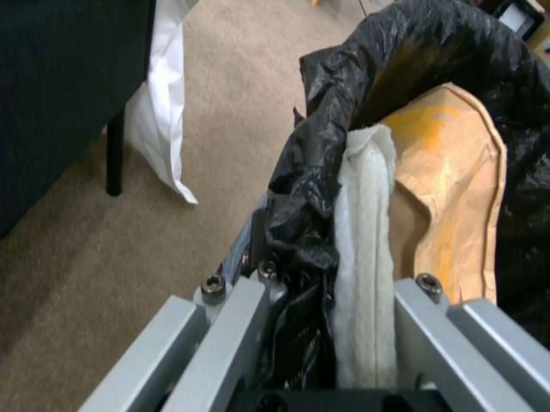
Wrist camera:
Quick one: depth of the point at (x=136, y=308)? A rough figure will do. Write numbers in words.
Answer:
forty-four centimetres
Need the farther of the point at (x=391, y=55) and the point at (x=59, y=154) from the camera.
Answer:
the point at (x=59, y=154)
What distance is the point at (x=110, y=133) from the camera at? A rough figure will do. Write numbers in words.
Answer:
forty-three centimetres
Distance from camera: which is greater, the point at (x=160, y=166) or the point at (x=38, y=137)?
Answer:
the point at (x=160, y=166)
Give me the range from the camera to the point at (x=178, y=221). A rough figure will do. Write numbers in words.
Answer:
fifty-five centimetres
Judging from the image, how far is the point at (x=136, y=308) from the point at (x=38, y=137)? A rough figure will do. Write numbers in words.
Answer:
twenty-six centimetres
